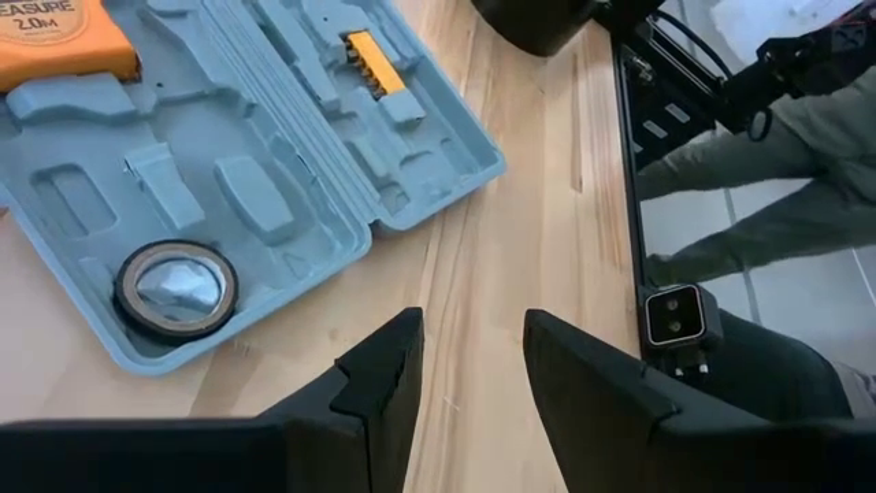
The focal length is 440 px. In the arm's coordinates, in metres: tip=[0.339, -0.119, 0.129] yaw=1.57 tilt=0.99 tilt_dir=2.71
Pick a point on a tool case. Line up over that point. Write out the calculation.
Tool case: at (260, 178)
Spot straight below the gripper: (314, 408)
Offset right in the picture ≈ -0.048 m
Offset up in the picture ≈ 0.106 m
Picture right, in the arm's axes = (cos(yaw), sin(yaw)) = (cos(1.57), sin(1.57)) = (0.001, 1.000)
Picture up, in the arm's axes = (-sin(yaw), cos(yaw)) = (-1.000, 0.001)
Move = offset right × picture right + offset up × picture up = -0.048 × (0.001, 1.000) + 0.106 × (-1.000, 0.001) = (-0.106, -0.048) m
Goal = tip + move = (0.339, -0.119) + (-0.106, -0.048) = (0.233, -0.167) m
Length of the move = √((-0.106)² + (-0.048)²) = 0.116 m
Lined up already (within 0.02 m)? 0.116 ≥ 0.02, so no
